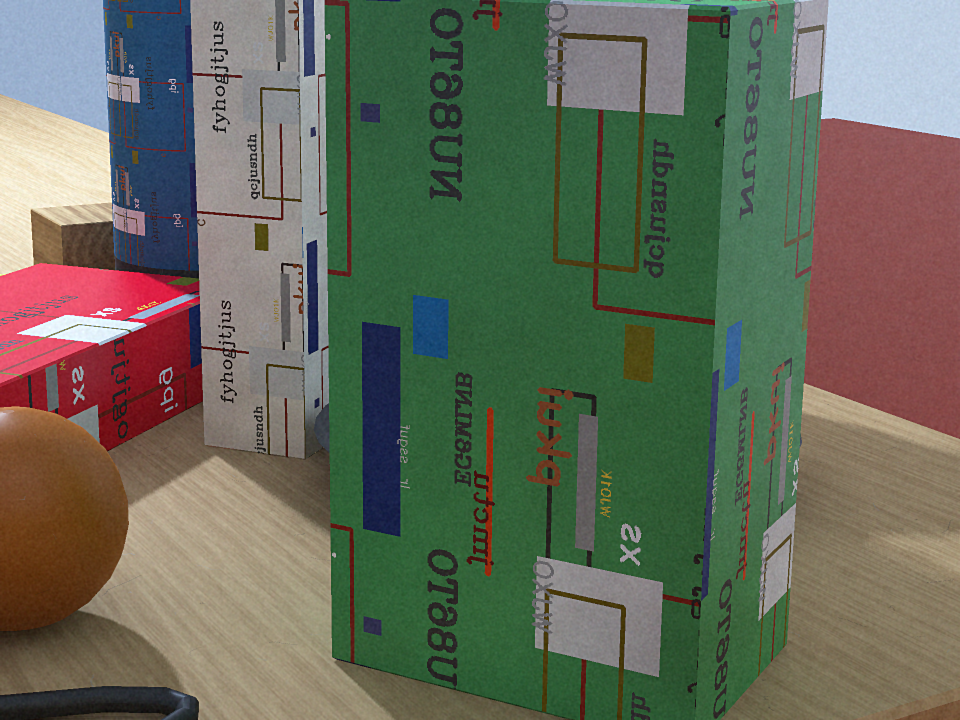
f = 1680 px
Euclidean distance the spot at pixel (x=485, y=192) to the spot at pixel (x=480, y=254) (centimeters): 1.4
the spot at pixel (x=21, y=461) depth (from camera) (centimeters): 40.6
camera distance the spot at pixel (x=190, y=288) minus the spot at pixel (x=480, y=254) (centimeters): 27.1
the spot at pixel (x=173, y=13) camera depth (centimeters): 64.0
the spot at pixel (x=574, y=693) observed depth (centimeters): 38.4
